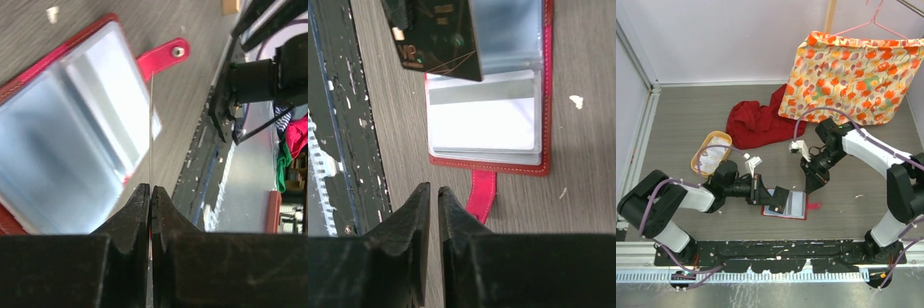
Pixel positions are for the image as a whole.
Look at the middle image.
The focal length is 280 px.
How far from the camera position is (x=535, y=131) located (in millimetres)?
194

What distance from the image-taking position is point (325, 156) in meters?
0.329

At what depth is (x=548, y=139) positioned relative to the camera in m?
0.200

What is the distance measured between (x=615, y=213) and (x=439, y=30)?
0.162 meters

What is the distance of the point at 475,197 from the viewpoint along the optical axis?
0.231 metres

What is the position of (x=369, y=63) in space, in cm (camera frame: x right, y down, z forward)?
(-9.2, -9.0, 27.0)

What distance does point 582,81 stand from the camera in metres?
0.184

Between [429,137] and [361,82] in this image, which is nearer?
[429,137]

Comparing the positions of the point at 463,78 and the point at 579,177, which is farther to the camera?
the point at 579,177

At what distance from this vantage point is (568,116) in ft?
0.633

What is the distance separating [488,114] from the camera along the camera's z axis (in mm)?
207

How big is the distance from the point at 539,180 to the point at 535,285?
186 mm

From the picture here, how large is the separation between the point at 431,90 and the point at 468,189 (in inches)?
3.54

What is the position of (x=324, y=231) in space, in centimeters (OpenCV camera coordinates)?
(-18.9, 10.7, 36.4)

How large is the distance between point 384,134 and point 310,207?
7.35 inches

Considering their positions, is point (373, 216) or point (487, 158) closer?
point (487, 158)

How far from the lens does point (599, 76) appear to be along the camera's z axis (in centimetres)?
18.0

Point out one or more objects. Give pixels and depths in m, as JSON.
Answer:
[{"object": "card holder", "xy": [546, 96], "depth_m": 0.195}, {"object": "thin dark plastic credit card", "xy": [439, 39], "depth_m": 0.163}]
